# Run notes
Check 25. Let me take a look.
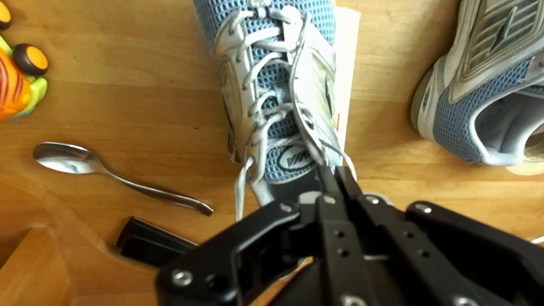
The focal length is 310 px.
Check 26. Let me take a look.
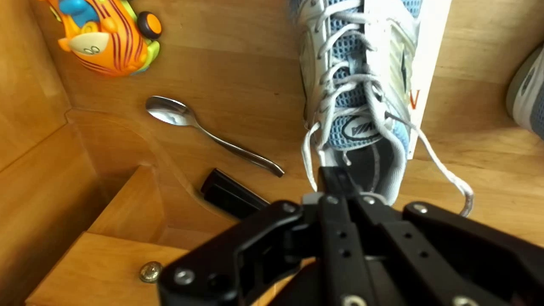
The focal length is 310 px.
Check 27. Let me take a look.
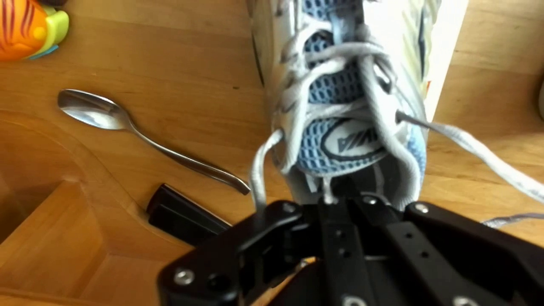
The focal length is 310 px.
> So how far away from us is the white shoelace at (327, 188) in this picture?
About 5.5 inches from the camera.
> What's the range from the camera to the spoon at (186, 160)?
13.2 inches.
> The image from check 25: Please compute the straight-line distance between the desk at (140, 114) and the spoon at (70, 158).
Roughly 3.5 inches.
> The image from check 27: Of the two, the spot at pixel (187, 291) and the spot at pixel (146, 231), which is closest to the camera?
Going with the spot at pixel (187, 291).
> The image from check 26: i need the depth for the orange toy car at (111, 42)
Roughly 12.3 inches.
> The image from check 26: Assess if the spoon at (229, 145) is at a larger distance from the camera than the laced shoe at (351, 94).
Yep
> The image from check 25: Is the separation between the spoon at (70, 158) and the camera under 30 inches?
Yep
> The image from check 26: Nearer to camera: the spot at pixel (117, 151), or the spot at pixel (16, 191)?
the spot at pixel (16, 191)
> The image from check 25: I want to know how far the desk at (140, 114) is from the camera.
Roughly 13.3 inches from the viewpoint.
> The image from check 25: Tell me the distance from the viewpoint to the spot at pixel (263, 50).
Its depth is about 7.9 inches.
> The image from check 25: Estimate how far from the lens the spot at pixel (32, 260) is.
That's 14.0 inches.
